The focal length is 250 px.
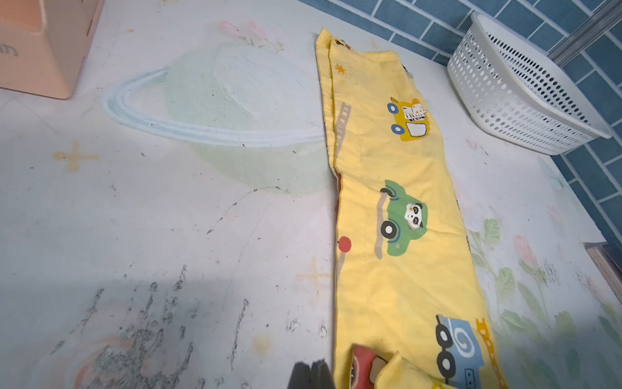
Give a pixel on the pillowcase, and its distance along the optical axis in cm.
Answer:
[398,231], 25.0 cm

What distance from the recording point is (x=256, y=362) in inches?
5.94

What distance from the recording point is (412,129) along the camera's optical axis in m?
0.36

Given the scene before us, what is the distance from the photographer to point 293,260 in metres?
0.20

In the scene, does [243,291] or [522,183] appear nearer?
[243,291]

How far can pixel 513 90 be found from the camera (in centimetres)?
41.8

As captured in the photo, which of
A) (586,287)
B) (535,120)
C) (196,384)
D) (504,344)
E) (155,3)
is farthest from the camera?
(535,120)

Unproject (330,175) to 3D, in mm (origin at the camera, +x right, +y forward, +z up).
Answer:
(20, 261, 17)

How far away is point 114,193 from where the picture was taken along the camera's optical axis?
17.1 cm

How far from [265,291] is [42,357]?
0.12 metres

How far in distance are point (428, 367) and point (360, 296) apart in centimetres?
7.5

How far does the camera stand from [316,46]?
15.08 inches

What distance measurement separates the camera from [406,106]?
389mm

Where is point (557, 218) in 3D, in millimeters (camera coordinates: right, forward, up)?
(437, 444, -42)

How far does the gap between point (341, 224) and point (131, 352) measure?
16.7cm

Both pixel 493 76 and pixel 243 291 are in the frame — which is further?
pixel 493 76

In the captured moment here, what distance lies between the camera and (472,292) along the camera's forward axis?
0.25 meters

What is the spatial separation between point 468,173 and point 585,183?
429 millimetres
